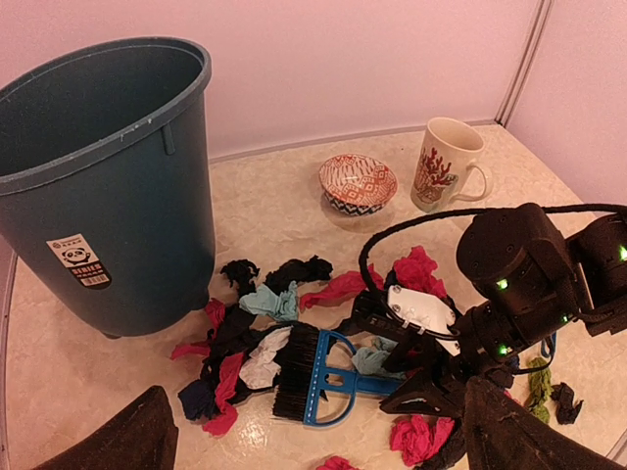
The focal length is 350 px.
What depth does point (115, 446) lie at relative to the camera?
0.204 feet

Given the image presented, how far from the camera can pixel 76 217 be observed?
0.188m

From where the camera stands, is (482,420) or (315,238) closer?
(482,420)

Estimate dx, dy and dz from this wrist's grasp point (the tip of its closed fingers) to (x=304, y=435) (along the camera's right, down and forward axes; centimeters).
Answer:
(-1.2, 15.5, 22.2)

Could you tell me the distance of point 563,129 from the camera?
2.268ft

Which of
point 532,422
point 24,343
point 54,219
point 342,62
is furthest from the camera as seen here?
point 342,62

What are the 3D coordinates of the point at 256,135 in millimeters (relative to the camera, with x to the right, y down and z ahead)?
(-109, -186, 623)

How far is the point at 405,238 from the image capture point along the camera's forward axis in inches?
19.97

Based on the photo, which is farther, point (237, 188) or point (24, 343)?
point (237, 188)

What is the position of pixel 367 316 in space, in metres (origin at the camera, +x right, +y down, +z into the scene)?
(0.043, 0.066, 0.273)

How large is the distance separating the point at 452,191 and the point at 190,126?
1.319 feet

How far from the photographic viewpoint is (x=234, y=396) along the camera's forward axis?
321 millimetres

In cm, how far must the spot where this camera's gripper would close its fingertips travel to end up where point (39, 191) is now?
19.2

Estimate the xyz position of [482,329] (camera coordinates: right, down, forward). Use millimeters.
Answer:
(139, 78, 256)

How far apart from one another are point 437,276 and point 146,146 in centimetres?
40.3

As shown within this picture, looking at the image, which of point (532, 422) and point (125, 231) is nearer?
point (532, 422)

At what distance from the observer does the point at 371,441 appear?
0.314 m

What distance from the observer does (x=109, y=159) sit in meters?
0.176

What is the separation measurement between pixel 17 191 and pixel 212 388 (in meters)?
0.256

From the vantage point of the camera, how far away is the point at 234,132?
60.0cm

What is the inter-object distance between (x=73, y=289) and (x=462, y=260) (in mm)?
310

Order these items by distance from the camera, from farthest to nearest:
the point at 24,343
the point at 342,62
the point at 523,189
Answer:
the point at 523,189, the point at 342,62, the point at 24,343

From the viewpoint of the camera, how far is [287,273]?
0.434 m

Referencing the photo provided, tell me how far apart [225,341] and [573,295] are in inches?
12.51

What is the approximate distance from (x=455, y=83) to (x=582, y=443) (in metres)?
0.748

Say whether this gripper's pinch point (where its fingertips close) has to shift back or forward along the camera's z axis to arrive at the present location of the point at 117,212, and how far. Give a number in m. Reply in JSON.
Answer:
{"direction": "forward", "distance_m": 0.114}

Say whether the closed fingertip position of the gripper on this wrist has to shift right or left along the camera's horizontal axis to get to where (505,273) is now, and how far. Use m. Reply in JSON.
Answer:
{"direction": "right", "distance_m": 0.122}
